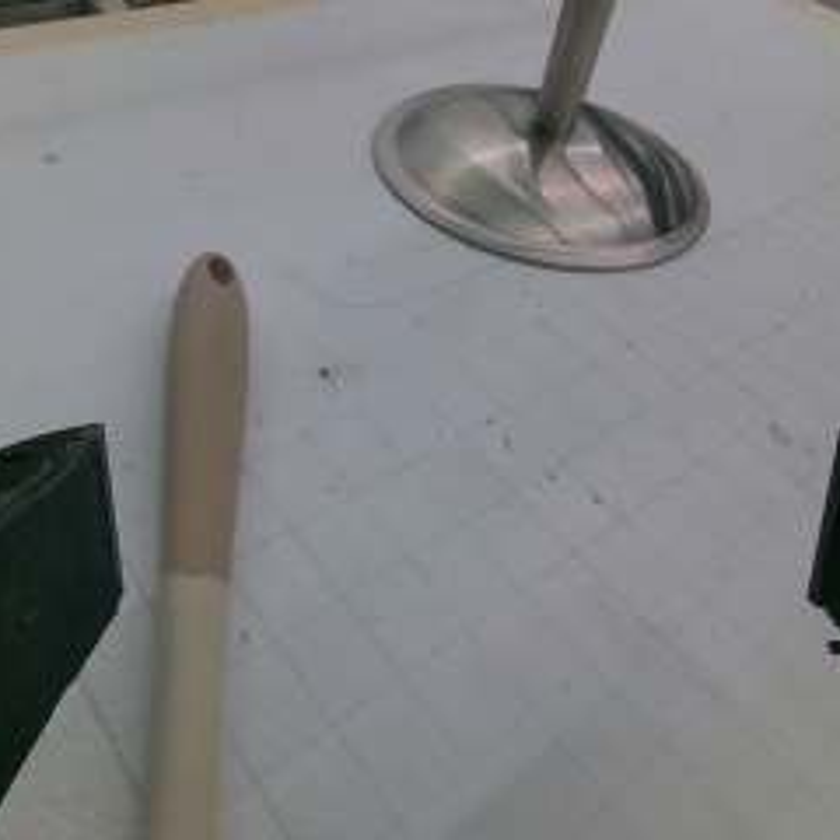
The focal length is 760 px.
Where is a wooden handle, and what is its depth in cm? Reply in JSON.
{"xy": [211, 316], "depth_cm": 21.8}
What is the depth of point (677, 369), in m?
0.258
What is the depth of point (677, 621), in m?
0.193
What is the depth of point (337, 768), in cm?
15.9
